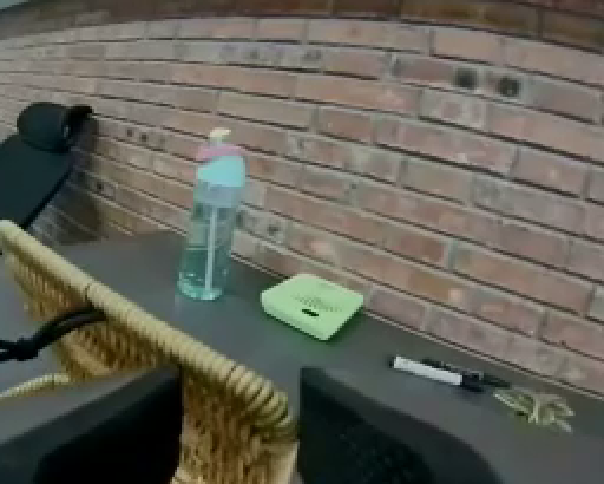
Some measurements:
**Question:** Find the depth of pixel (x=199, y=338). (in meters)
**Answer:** 0.471 meters

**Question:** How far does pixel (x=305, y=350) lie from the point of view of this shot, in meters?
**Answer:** 0.515 meters

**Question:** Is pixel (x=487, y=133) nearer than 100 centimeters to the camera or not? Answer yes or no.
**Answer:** Yes

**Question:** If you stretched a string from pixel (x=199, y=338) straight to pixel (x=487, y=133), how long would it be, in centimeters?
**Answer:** 55.2 centimeters

